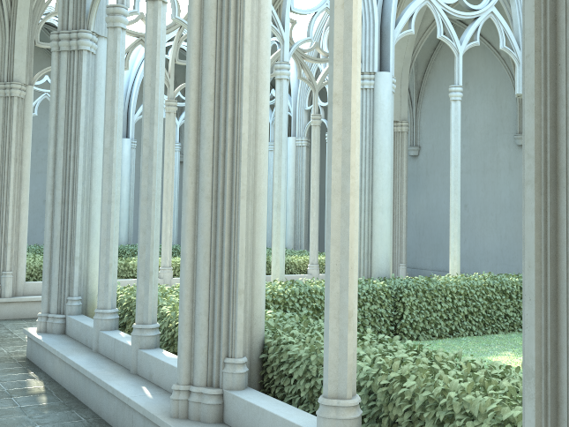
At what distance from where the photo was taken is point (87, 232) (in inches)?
390

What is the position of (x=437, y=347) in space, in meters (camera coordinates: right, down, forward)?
(2.06, 1.80, 10.56)

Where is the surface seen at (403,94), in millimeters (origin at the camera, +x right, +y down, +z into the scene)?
(2753, -2742, 17848)

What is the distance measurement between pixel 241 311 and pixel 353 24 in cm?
227

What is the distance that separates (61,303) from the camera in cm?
976

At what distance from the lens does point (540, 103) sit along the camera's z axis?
2.73 metres

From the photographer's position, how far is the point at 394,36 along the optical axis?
12.2 metres

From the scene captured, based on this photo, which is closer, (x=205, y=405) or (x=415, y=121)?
(x=205, y=405)

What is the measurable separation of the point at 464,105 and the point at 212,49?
1746 cm

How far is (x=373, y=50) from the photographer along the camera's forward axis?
1194cm

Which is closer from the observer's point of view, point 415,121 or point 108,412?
point 108,412

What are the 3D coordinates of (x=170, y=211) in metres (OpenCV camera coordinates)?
(-2.20, -0.05, 15.38)

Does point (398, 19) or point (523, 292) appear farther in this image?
point (398, 19)

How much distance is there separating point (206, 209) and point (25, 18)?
31.7ft

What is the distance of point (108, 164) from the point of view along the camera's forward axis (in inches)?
333

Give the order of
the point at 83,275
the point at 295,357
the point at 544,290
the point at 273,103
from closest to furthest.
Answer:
the point at 544,290 → the point at 295,357 → the point at 83,275 → the point at 273,103

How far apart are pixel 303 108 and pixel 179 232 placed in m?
9.08

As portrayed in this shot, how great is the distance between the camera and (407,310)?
11094mm

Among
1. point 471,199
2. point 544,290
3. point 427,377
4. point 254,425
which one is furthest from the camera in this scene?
point 471,199

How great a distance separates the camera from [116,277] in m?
8.54

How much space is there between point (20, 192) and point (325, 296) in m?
10.8

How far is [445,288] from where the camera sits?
11519 mm

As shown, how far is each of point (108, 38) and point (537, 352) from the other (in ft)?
22.4
